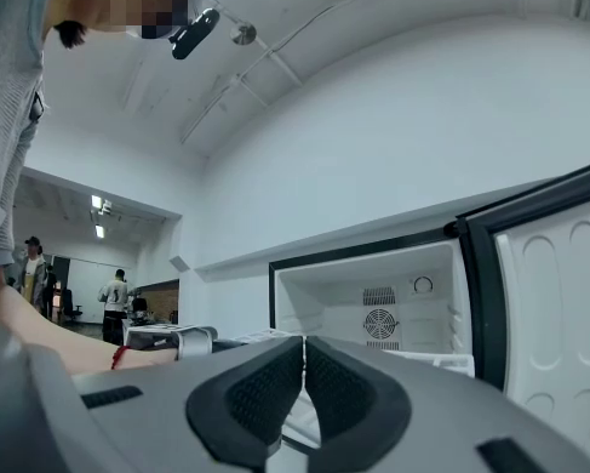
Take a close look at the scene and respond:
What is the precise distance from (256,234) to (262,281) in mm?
383

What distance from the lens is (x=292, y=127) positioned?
1469 mm

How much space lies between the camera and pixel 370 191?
3.033 ft

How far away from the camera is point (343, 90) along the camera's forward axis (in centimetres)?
121.6

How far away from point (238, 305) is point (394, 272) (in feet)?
4.915

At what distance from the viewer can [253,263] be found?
5.089 ft

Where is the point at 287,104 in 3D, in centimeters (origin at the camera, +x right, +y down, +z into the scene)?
(-8.0, -130.5, 162.5)

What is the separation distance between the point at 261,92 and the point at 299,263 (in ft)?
6.890

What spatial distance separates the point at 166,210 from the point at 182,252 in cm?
57.0

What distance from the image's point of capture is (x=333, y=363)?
2.96 inches

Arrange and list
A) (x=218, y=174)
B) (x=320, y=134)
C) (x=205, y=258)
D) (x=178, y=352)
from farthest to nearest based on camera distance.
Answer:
1. (x=218, y=174)
2. (x=205, y=258)
3. (x=320, y=134)
4. (x=178, y=352)

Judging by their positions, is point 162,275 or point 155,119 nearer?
point 155,119

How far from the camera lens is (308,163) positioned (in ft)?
4.104

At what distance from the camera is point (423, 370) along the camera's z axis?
55 mm

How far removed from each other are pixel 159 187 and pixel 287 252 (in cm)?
192.8

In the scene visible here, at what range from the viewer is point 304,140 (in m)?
1.335

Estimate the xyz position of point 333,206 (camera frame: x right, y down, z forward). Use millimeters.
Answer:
(224, -174, 1044)

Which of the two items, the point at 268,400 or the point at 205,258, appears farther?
the point at 205,258

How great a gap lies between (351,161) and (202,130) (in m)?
2.166

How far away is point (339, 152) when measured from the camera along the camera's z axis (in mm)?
1103

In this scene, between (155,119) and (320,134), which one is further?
(155,119)

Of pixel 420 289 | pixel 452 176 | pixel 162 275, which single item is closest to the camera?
pixel 420 289

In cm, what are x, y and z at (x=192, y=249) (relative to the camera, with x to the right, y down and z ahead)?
(-127.4, 14.3, 210.5)
